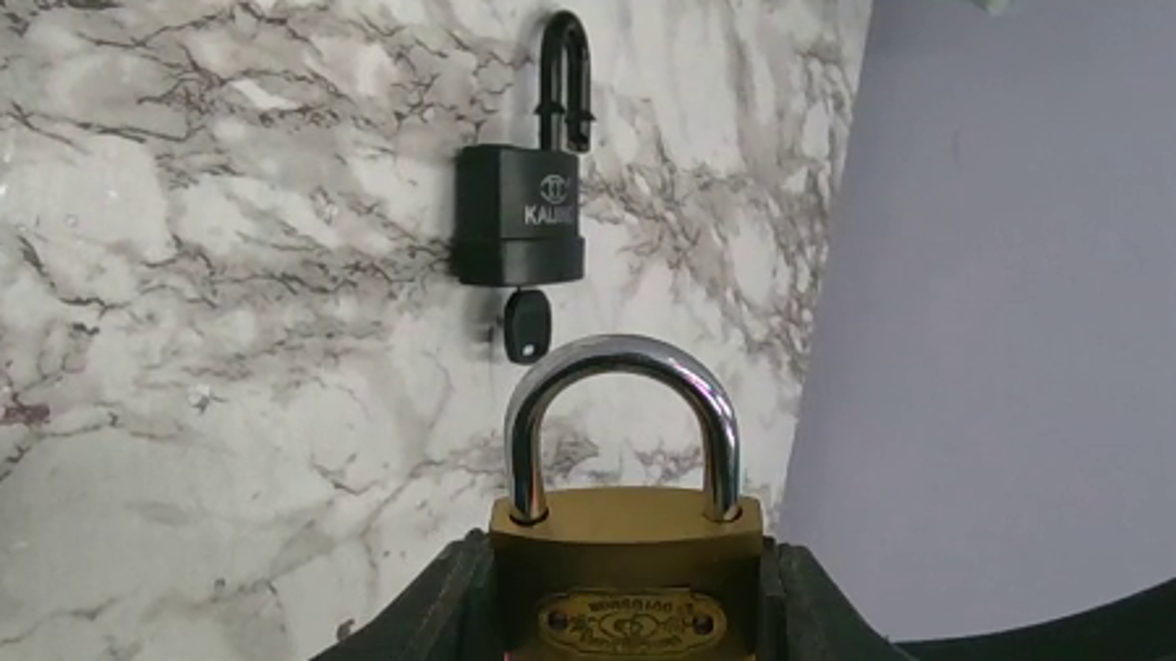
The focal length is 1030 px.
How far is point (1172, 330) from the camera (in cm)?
69.1
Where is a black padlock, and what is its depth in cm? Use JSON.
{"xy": [518, 192], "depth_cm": 35.3}
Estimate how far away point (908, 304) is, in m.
0.762
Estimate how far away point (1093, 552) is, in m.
0.705
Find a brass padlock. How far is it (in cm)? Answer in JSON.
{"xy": [628, 583], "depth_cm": 13.7}
